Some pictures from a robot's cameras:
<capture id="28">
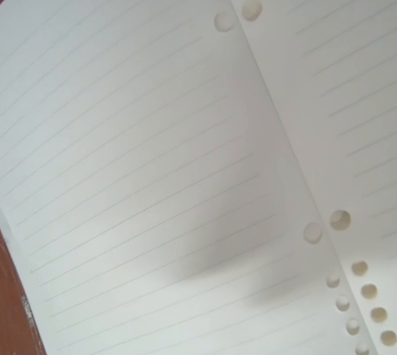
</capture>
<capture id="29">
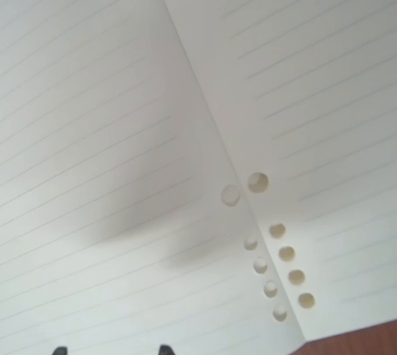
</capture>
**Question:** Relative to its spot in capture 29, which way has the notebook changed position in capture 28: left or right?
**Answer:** right

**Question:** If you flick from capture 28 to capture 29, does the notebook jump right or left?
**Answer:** left

